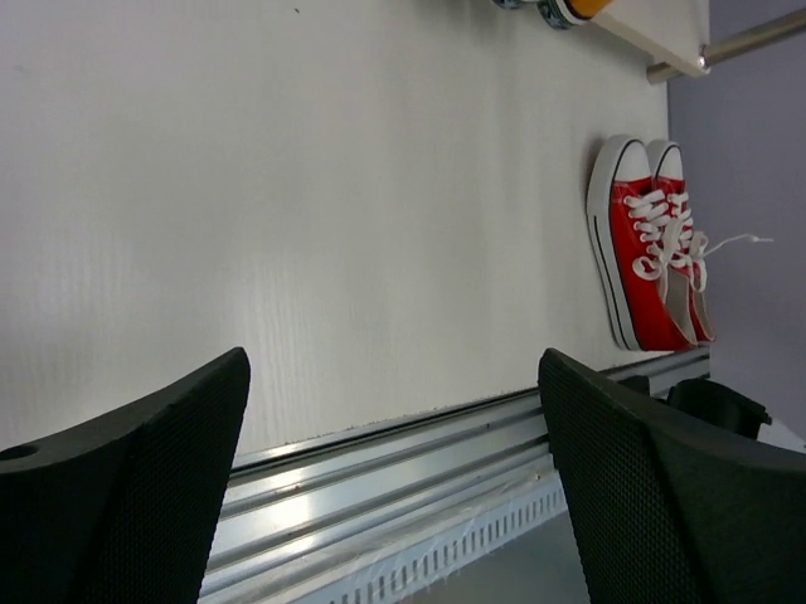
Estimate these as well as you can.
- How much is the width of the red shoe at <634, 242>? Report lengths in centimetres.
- ~9.2 cm
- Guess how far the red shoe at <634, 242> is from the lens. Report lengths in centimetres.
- ~54.1 cm
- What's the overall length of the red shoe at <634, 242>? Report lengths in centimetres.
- ~24.8 cm
